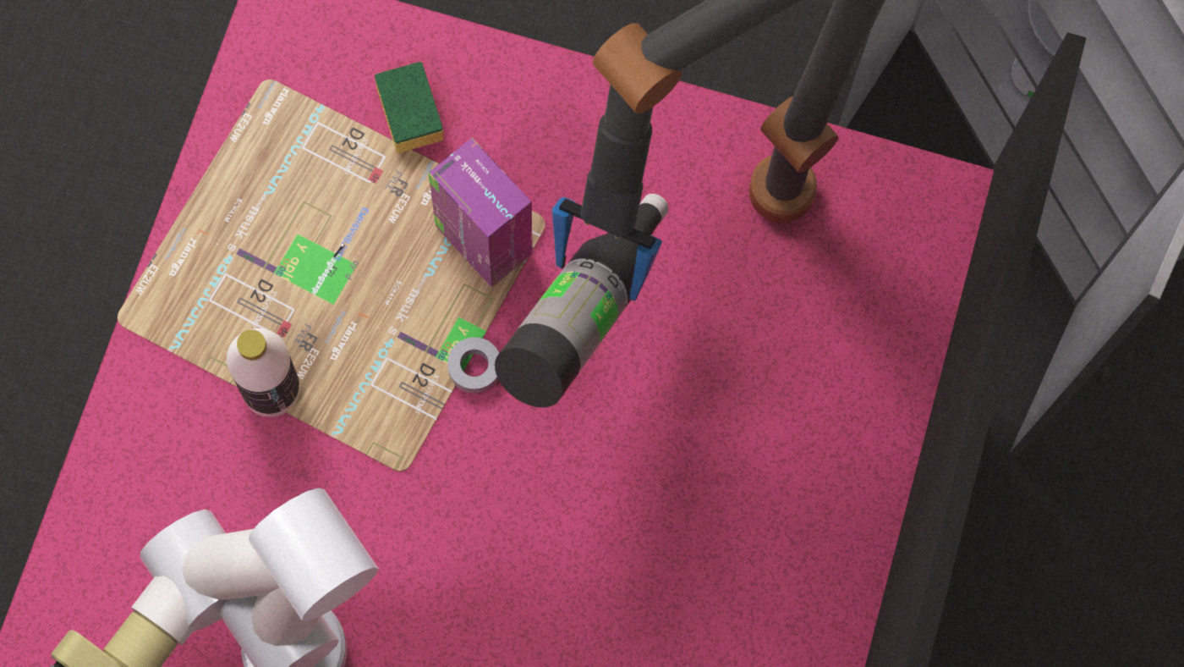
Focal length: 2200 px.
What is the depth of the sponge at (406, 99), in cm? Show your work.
Actual size ≈ 9.6 cm
Edges: (397, 68), (421, 145)
Size in the image = √((421 − 397)² + (145 − 68)²) = 81 px
Distance from the camera = focal length × actual size / size in the image = 2200 × 9.6 / 81 = 260.7 cm
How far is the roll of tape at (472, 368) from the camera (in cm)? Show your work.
Actual size ≈ 6.3 cm
Edges: (472, 392), (473, 337)
Size in the image = √((473 − 472)² + (392 − 337)²) = 55 px
Distance from the camera = focal length × actual size / size in the image = 2200 × 6.3 / 55 = 252.0 cm
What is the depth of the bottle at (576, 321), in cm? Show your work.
Actual size ≈ 7.5 cm
Edges: (542, 296), (602, 340)
Size in the image = √((602 − 542)² + (340 − 296)²) = 74 px
Distance from the camera = focal length × actual size / size in the image = 2200 × 7.5 / 74 = 223.0 cm
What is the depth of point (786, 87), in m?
3.440
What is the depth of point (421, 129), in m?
2.524
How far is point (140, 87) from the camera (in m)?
3.415
